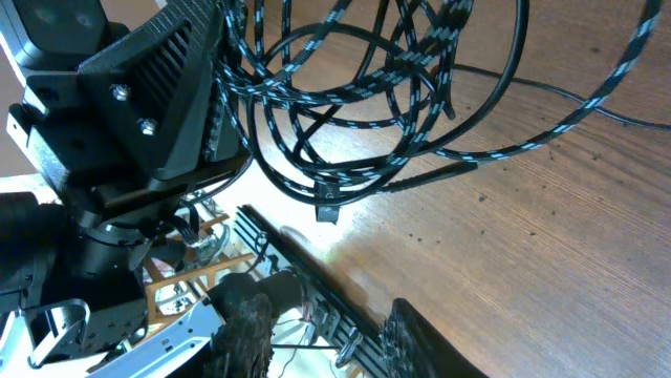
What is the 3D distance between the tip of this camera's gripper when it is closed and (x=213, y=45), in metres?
0.111

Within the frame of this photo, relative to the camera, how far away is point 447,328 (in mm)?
416

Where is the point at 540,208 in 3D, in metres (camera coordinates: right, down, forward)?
(0.200, 0.020, 0.326)

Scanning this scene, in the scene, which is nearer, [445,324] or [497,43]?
[497,43]

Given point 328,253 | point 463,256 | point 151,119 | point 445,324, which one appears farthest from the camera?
point 328,253

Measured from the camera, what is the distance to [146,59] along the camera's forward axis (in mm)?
151

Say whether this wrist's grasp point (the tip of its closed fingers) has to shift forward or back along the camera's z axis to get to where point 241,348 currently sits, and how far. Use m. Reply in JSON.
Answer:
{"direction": "back", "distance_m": 0.028}

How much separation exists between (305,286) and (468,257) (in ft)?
0.875

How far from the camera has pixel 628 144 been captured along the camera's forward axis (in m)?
0.274

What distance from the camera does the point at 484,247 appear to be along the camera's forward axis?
368 mm

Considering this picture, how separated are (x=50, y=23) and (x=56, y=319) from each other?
182mm

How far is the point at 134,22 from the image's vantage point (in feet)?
2.217

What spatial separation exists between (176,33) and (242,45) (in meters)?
0.029

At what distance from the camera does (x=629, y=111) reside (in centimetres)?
27.1

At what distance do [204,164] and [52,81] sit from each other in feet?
0.248

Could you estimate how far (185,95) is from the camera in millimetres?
145

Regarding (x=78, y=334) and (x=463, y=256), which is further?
(x=463, y=256)

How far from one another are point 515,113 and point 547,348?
237mm

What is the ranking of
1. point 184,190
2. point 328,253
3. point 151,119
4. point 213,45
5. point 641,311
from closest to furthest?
point 213,45 → point 151,119 → point 184,190 → point 641,311 → point 328,253

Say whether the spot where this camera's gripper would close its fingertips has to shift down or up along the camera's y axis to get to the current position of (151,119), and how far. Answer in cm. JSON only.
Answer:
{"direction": "up", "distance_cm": 6.7}

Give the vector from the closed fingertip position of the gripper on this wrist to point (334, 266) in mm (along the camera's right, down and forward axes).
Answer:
(4, 87, 438)

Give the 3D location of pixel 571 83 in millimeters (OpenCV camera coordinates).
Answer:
(208, -91, 293)

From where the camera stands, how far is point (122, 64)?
0.152m

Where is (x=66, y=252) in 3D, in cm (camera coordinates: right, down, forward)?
(-16.4, 4.0, 20.8)

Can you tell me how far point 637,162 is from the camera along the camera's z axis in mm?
272

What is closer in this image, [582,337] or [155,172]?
[155,172]

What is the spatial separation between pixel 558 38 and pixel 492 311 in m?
0.279
